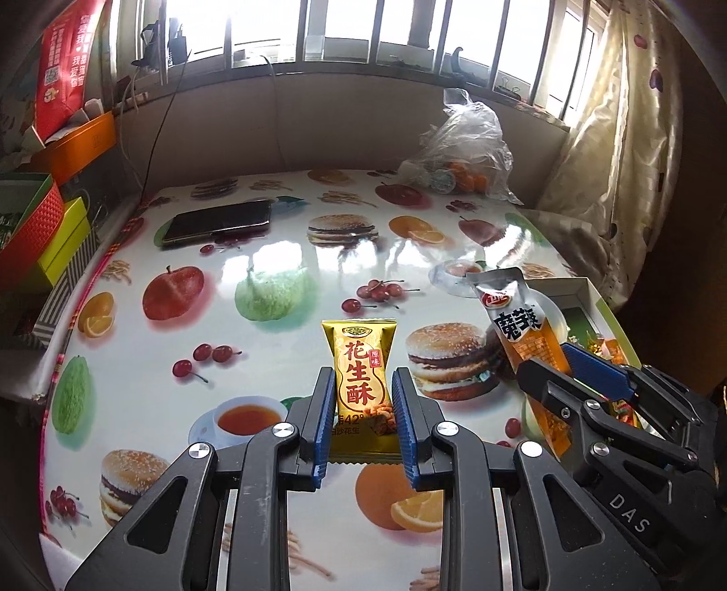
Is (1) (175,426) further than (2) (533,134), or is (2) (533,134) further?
(2) (533,134)

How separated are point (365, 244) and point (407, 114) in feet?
1.142

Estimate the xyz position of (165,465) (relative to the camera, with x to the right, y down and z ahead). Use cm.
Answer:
(-15.2, 12.4, 15.0)

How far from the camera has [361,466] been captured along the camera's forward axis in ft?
0.581

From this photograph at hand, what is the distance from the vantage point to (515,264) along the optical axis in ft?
1.169

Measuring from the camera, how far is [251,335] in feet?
0.788

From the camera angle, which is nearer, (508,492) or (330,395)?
(508,492)

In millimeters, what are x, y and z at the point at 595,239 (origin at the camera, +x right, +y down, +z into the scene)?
(597, -168, 513)

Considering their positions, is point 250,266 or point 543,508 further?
point 250,266

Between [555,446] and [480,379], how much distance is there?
0.399 feet

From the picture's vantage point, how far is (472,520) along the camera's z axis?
0.143 ft

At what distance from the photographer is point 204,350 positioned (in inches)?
8.80

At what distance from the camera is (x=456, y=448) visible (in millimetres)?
69

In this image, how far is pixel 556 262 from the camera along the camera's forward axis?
37.3cm

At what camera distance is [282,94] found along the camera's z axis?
1.302 feet

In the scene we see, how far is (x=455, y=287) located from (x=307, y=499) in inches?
10.26

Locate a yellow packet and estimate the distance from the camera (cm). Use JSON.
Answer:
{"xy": [361, 387], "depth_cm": 10.9}

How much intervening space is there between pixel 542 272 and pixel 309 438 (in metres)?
0.406
